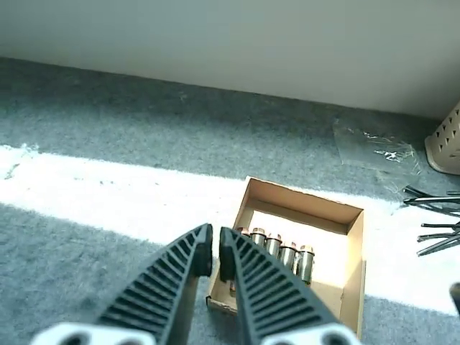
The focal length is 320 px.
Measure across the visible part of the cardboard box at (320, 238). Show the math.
Actual size ~ 16.7 cm
Edges: (251, 177), (364, 276)
Size in the image = sqrt((364 - 251)**2 + (276 - 177)**2) = 150 px
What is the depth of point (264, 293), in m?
0.090
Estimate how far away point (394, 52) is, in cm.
46.7
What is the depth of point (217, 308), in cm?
34.2
